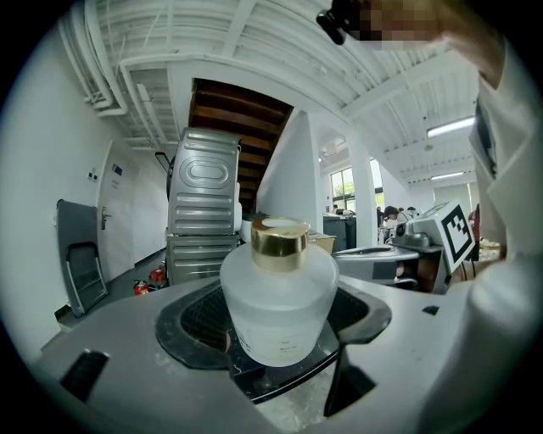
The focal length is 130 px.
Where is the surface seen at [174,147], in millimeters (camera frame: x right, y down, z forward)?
(-1865, -1286, 1874)

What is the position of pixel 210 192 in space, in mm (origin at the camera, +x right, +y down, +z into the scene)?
(-449, -161, 850)

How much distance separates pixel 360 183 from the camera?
5.117 ft

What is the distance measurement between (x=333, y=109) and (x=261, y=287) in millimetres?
1961

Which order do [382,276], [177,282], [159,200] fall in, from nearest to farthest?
[382,276], [177,282], [159,200]

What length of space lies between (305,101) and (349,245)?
1.960 metres

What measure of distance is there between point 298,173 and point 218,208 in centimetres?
104.3

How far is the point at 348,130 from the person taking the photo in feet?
5.105

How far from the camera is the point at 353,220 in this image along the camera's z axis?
1.727m

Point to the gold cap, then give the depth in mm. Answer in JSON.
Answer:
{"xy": [279, 240], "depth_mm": 62}

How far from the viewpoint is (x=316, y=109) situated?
1265 mm

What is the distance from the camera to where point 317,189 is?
1.277 m

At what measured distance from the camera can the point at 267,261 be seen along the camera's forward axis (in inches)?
2.57

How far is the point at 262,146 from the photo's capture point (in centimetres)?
175.5

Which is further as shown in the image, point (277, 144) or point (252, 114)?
point (277, 144)

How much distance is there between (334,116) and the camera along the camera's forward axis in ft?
4.360

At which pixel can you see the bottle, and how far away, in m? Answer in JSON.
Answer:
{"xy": [279, 297], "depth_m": 0.056}

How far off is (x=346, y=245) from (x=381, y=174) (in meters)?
5.412

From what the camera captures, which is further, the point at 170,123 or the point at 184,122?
the point at 170,123
